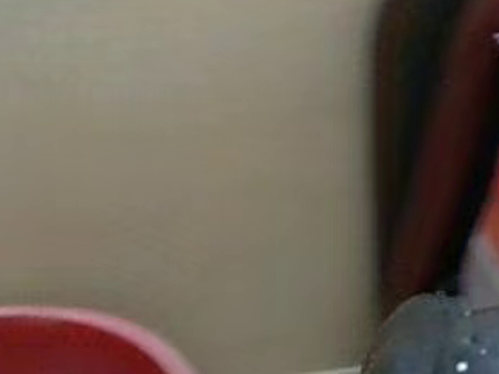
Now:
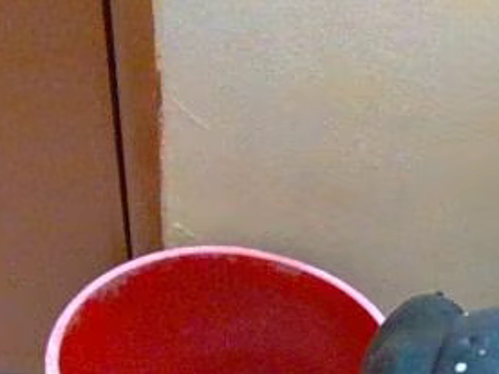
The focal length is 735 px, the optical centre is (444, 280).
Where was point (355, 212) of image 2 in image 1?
[111, 245]
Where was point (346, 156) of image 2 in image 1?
[83, 189]
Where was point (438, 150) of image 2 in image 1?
[183, 167]
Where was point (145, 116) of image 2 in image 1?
out of view
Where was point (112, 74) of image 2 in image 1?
out of view
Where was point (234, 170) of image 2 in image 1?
out of view
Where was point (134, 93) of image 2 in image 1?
out of view
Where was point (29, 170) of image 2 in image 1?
out of view
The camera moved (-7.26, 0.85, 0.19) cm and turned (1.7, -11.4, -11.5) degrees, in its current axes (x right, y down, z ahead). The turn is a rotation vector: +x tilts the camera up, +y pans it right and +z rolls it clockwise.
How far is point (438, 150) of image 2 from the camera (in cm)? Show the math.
Match in image 1: (183, 167)
Lens distortion: small
Corrected for the turn = (183, 167) rotated by (-1.7, 11.4, 11.5) degrees = (362, 161)
Shift in x = 362 - 438 = -76 px
Pixels from centre = 362 - 444 = -82 px
Depth = (focal length * move right - pixels from centre * move ahead) / shift = (735 * (-7.26) - (-82) * 0.19) / (-76) = (-5336.1 - (-15.58)) / (-76) = -5320.52 / (-76) = 70.0 cm
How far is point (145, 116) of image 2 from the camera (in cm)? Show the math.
Match in image 1: out of view, so can't triangulate
Depth ≈ 64.7 cm
